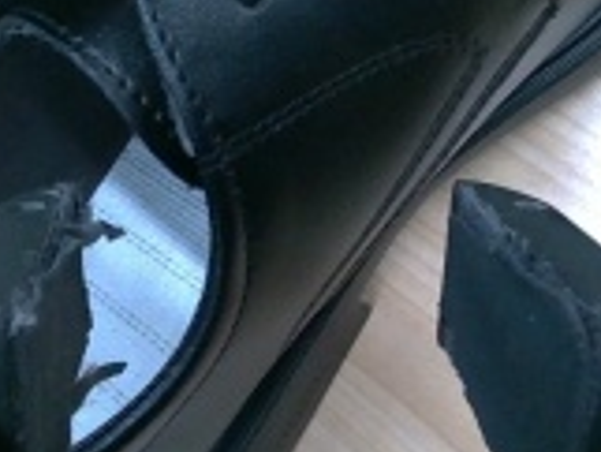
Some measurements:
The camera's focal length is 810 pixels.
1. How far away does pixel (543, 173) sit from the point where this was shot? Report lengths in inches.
7.5 inches
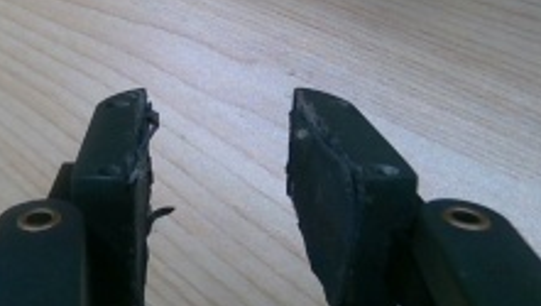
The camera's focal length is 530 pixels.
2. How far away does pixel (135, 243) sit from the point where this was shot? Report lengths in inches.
3.0 inches
